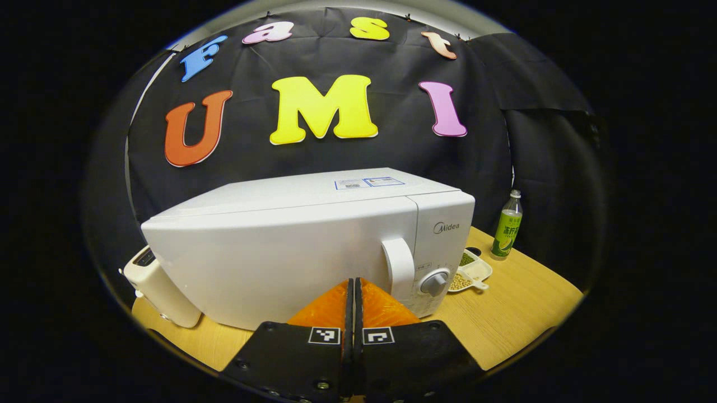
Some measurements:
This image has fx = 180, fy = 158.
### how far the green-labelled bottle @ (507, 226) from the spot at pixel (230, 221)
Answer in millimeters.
About 488 mm.

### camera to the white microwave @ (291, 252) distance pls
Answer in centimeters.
About 13.1 cm.

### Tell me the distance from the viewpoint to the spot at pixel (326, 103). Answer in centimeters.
About 48.0 cm.

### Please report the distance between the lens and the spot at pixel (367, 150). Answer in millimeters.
About 549 mm.

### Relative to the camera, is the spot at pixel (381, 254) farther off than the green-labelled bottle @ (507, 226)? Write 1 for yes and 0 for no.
0

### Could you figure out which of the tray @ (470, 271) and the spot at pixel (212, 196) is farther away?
The tray @ (470, 271).

